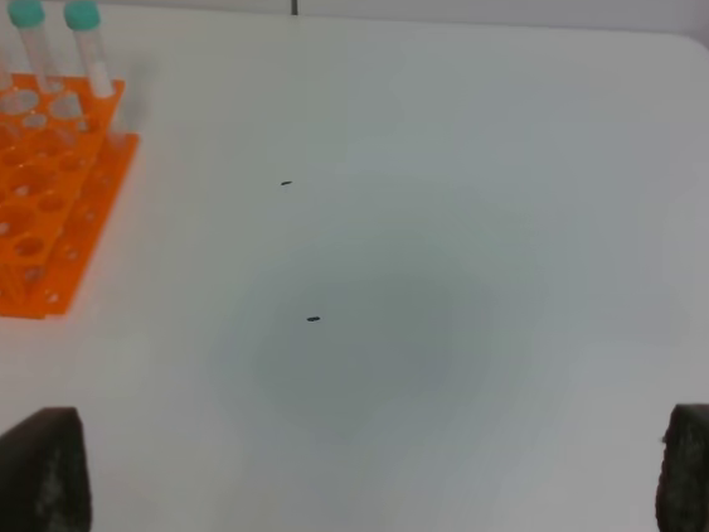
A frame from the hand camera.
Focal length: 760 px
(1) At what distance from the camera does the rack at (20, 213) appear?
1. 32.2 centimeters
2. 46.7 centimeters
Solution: 2
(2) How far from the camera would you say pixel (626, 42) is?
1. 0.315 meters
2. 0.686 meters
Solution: 2
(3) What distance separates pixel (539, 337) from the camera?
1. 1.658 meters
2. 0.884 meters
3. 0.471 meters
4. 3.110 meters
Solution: 3
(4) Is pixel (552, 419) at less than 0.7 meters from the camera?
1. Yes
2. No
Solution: 1
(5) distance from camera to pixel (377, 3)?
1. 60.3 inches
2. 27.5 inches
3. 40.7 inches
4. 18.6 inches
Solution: 2
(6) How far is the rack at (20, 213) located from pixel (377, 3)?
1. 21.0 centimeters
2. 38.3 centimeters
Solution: 2
